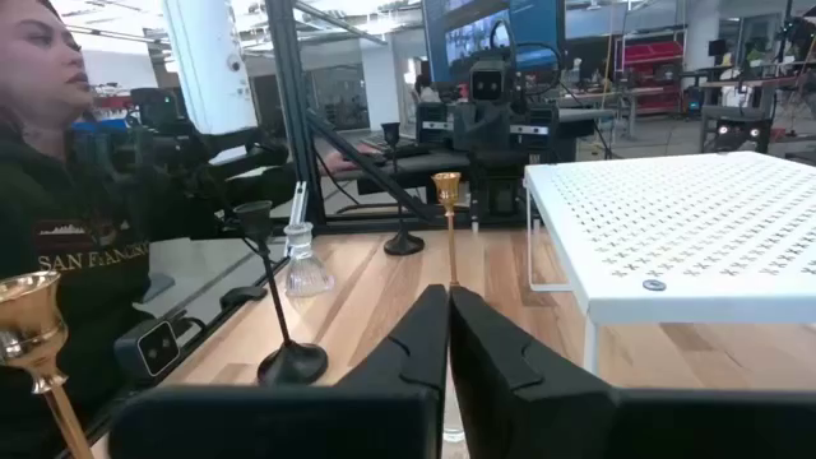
Query: up or down in the picture so the gripper points at the gold candle holder seen at x=32, y=324
Reply in plain English.
Result: In the wrist camera image, pointing straight at the gold candle holder seen at x=32, y=324 requires the gripper to move down.
Query: How far would my fingertips travel in a straight line to get to the white perforated platform seen at x=692, y=222? A rough figure will do. Reply in plain English.
Result: Straight-line range from the fingertips to the white perforated platform seen at x=692, y=222: 23 cm.
Query: Please estimate how far the gold candle holder seen at x=32, y=324 lies ahead of the gripper tips along its pointing axis. A rough figure will do. Reply in plain English.
Result: The approach-axis offset between the TCP and the gold candle holder seen at x=32, y=324 is 5 cm.
Query: Do you need to move left to be aligned with the gold candle holder seen at x=32, y=324?
Result: yes
